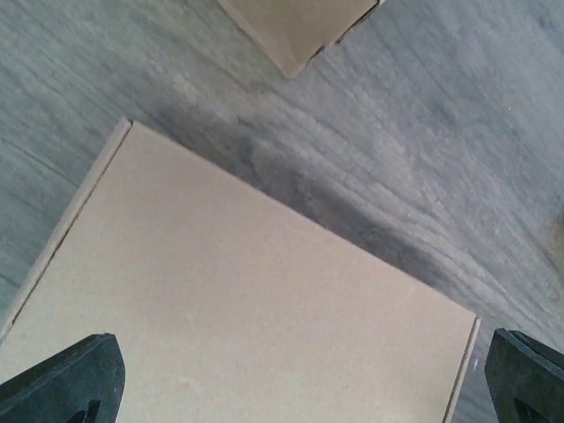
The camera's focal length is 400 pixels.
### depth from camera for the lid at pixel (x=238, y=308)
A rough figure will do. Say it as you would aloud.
eight inches

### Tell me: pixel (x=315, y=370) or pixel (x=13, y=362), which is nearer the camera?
pixel (x=13, y=362)

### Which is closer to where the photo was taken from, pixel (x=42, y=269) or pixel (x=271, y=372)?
pixel (x=42, y=269)

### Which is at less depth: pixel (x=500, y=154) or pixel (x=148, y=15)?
pixel (x=148, y=15)

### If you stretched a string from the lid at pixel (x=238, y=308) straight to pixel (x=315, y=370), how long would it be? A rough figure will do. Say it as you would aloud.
two inches

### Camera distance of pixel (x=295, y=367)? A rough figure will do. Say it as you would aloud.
nine inches

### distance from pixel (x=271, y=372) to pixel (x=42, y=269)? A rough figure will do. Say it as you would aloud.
five inches

